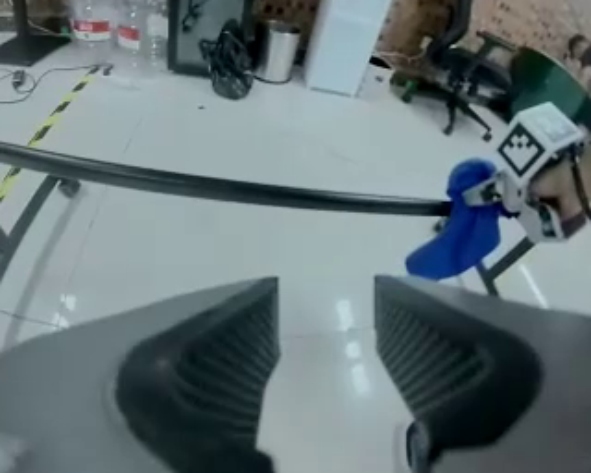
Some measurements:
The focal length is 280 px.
Prompt: whats closer to the camera the cloth at column 451, row 237 or the bar at column 194, row 189
Response: the bar

Prompt: Where along the depth axis is the surface at column 281, row 71, counting from the camera?
Response: 1290 mm

Prompt: Depth to the surface at column 67, row 115, please.
Response: 845 mm

